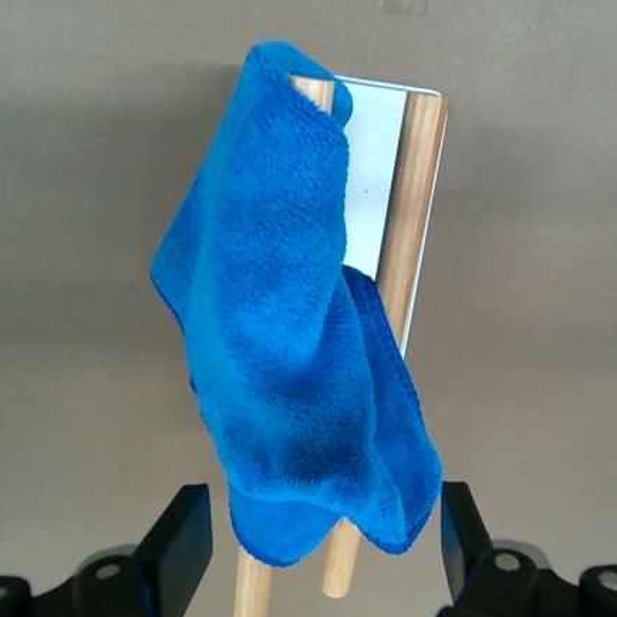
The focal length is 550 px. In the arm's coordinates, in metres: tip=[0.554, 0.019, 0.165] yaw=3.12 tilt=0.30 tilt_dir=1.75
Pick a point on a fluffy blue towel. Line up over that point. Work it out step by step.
Fluffy blue towel: pixel (304, 390)
Spot straight below the gripper: (325, 457)
Offset right in the image: about -0.005 m
Offset up in the image: about 0.023 m
Image right, in the arm's axes = (cos(yaw), sin(yaw)) = (cos(3.12), sin(3.12)) = (-1.000, 0.022)
Image up, in the arm's axes = (-sin(yaw), cos(yaw)) = (-0.022, -1.000)
Move = offset right * image right + offset up * image up = -0.005 * (-1.000, 0.022) + 0.023 * (-0.022, -1.000) = (0.004, -0.023) m
Target = tip + move = (0.554, 0.019) + (0.004, -0.023) = (0.558, -0.004) m
Length of the move = sqrt(0.004^2 + (-0.023)^2) = 0.023 m
Already lined up (within 0.02 m)? 0.023 >= 0.02, so no
